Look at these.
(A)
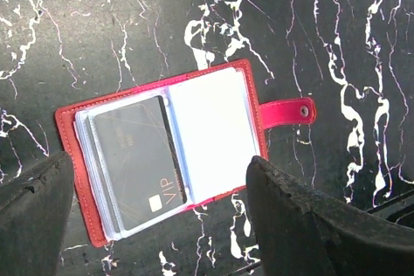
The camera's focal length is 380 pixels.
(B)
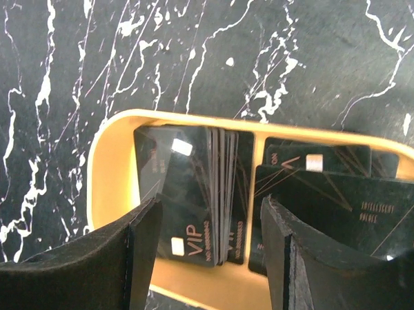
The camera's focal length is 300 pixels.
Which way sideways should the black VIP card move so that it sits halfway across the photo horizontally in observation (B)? left
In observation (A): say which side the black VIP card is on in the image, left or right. left
